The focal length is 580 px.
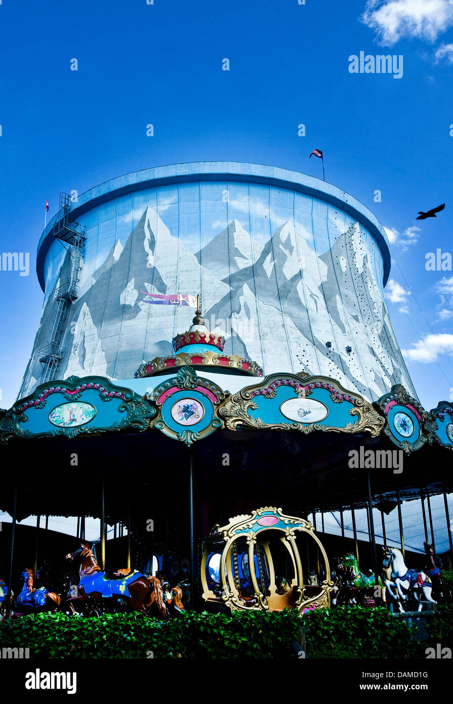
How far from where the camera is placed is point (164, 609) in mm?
10469

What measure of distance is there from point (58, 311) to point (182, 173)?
925 centimetres

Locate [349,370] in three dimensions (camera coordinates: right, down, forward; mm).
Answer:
(5376, 828, 25172)

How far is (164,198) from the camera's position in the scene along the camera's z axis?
94.8 feet

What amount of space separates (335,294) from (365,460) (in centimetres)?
1517

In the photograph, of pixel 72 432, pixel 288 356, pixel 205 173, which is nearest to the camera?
pixel 72 432

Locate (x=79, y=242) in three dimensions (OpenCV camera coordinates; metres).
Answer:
(-7.65, -5.68, 30.03)

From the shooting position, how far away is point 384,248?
3459cm

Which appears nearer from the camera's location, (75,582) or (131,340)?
(75,582)

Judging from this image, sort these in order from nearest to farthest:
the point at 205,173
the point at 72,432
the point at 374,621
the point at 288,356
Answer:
the point at 374,621, the point at 72,432, the point at 288,356, the point at 205,173

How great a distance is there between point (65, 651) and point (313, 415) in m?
6.30

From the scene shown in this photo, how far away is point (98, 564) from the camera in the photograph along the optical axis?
40.3ft

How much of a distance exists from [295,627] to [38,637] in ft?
11.4

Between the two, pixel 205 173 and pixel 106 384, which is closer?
pixel 106 384

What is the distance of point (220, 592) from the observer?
1055cm

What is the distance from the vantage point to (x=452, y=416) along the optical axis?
43.5 feet

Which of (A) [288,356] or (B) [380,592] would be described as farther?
(A) [288,356]

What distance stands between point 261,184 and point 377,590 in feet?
72.8

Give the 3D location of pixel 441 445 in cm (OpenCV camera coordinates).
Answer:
(482, 209, 1291)

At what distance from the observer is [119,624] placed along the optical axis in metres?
7.83

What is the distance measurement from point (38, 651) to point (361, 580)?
699 centimetres

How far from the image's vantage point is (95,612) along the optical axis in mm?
10672

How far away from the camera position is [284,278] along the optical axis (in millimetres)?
26266
